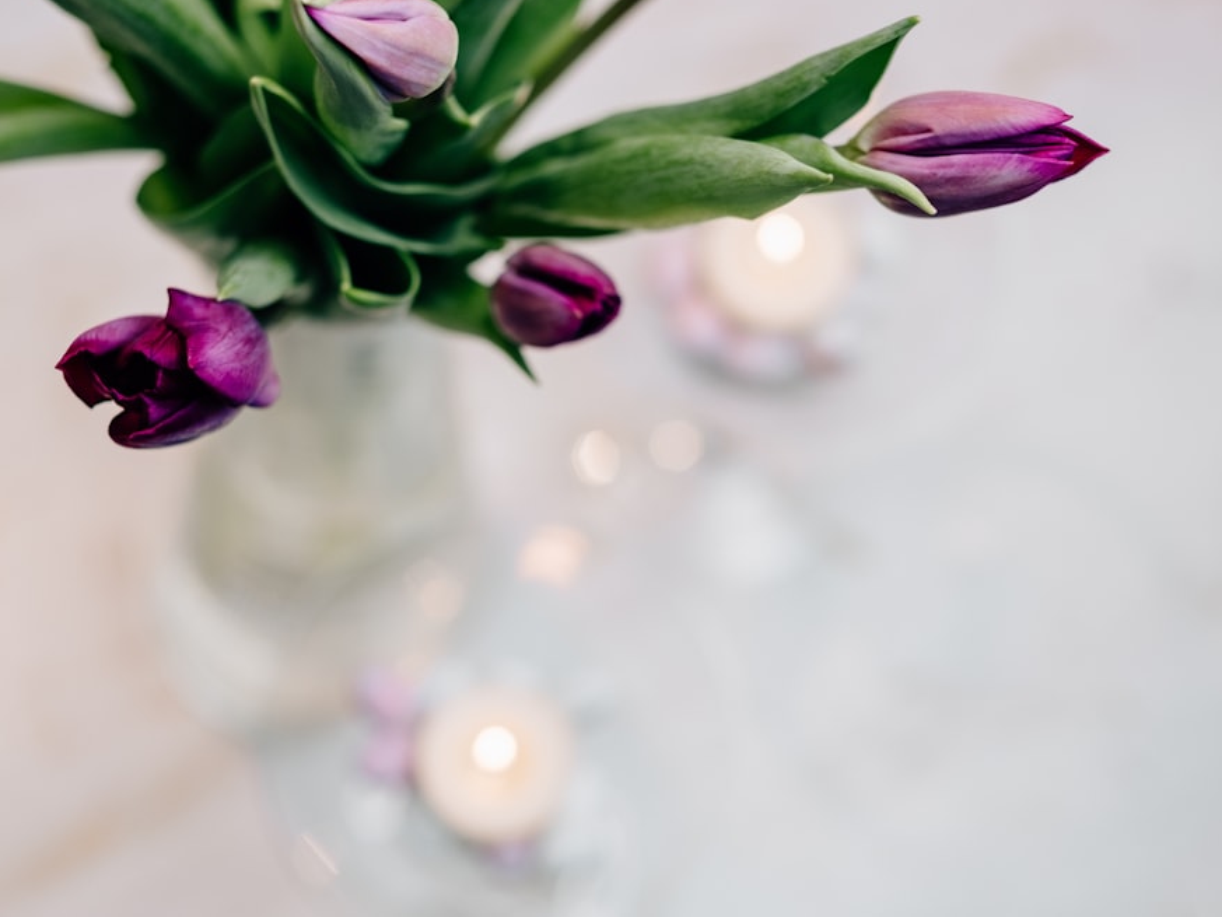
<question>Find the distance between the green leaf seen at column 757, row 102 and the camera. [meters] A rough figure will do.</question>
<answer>0.43 meters</answer>
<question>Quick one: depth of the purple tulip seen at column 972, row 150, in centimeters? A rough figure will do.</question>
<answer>39 centimeters</answer>
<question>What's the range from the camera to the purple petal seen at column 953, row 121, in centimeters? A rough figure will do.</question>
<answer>39 centimeters</answer>
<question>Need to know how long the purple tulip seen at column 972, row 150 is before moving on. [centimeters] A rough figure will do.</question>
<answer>5 centimeters</answer>
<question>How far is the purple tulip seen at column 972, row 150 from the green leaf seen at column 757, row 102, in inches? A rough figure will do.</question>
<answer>2 inches</answer>
